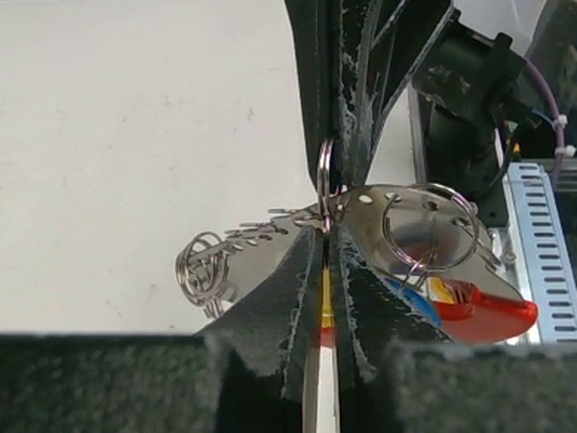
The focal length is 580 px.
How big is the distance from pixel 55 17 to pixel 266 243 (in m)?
0.667

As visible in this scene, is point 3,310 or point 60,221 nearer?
point 3,310

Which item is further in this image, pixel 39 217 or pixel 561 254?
pixel 39 217

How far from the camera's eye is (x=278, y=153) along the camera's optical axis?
583mm

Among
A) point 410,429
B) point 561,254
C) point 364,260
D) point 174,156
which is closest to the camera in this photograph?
point 410,429

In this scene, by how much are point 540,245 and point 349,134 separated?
420 millimetres

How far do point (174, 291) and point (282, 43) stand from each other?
1.036ft

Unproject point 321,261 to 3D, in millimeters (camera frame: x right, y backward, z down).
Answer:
(7, -119, 9)

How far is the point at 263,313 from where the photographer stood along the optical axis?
0.297 feet

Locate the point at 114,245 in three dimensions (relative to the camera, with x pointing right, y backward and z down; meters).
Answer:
(-0.157, -0.545, 0.025)

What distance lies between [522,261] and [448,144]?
0.124 m

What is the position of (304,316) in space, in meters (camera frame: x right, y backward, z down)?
(0.003, -0.091, 0.015)

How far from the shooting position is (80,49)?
686 mm

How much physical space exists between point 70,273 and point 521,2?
0.442 meters

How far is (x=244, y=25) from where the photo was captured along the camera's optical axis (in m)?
0.684

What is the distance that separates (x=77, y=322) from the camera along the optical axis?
0.510 m

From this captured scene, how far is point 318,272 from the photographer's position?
11.3cm

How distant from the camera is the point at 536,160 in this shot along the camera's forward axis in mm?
551

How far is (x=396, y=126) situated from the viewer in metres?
0.586

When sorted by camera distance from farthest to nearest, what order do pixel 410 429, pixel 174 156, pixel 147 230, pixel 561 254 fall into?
pixel 174 156 → pixel 147 230 → pixel 561 254 → pixel 410 429

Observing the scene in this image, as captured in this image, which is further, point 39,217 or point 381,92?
point 39,217

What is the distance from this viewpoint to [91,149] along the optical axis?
0.606 meters
